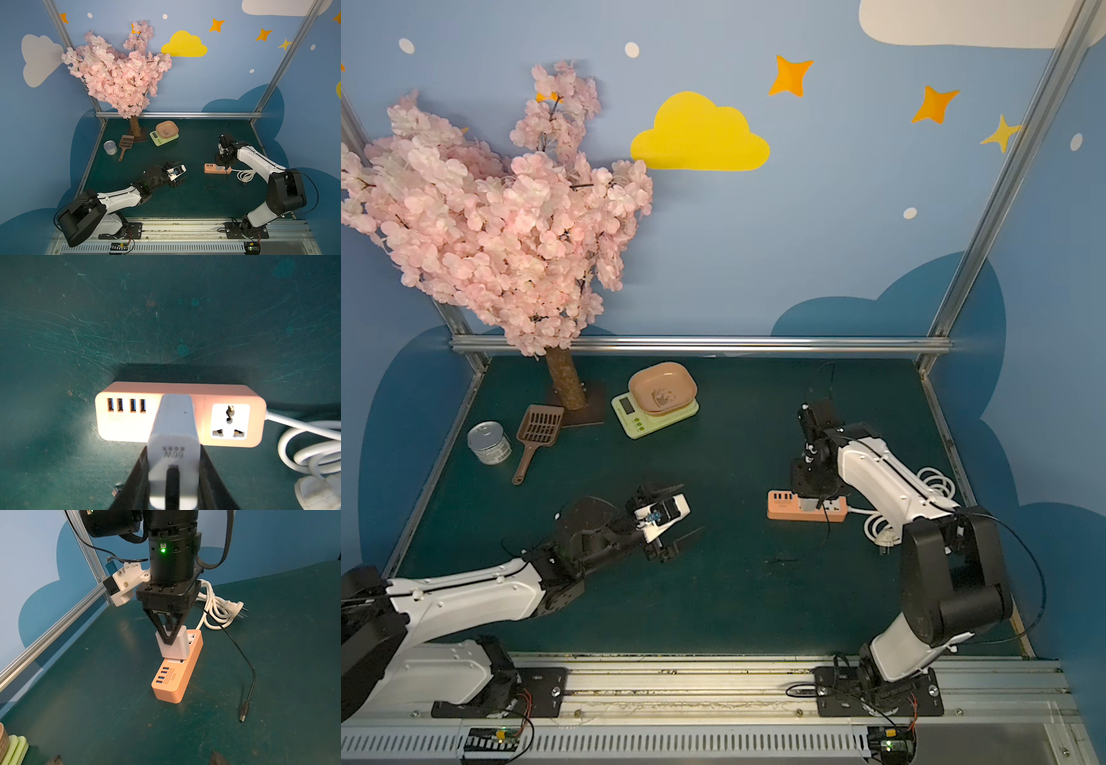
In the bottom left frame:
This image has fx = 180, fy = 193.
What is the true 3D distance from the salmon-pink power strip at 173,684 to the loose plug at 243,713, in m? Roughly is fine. It comes to 0.10 meters.
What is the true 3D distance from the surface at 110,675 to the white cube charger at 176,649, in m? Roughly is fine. It comes to 0.17 meters.
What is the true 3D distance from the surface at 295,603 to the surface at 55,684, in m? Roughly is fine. It comes to 0.57 meters.
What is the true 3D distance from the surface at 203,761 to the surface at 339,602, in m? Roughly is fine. It comes to 0.36 meters.
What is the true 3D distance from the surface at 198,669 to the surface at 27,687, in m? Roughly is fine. It comes to 0.48 meters.
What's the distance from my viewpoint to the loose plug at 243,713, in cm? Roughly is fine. 26 centimeters or so.
